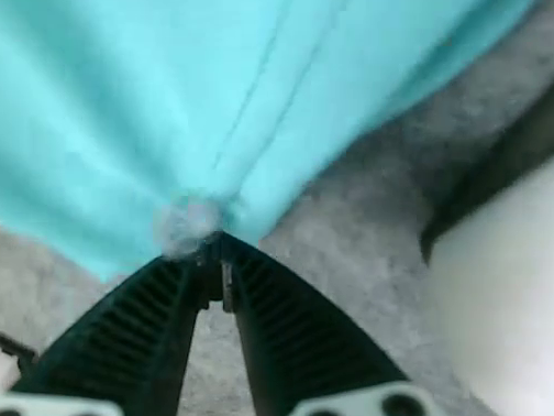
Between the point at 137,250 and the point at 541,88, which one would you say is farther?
the point at 137,250

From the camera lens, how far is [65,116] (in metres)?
0.136

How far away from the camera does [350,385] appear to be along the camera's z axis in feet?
0.284

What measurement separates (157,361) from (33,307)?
120mm

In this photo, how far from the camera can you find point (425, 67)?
0.111 metres

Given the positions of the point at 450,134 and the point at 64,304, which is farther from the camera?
the point at 64,304

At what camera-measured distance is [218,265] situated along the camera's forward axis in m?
0.125

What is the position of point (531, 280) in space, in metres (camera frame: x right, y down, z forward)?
(0.047, 0.013, 0.097)

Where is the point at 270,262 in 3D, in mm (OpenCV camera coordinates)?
(-1, 13, 120)

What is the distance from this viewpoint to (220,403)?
0.687ft

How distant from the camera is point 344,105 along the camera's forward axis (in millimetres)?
119

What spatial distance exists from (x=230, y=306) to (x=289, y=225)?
33 millimetres

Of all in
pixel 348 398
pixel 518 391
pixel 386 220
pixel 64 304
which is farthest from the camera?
pixel 64 304

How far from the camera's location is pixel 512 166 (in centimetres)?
11.9

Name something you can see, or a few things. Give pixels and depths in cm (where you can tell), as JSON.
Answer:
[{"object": "teal shirt", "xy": [183, 78]}, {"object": "white shirt", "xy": [538, 297], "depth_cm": 9.6}]

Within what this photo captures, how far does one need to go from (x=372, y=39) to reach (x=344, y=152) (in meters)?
0.030

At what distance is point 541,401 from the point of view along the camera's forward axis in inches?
3.93
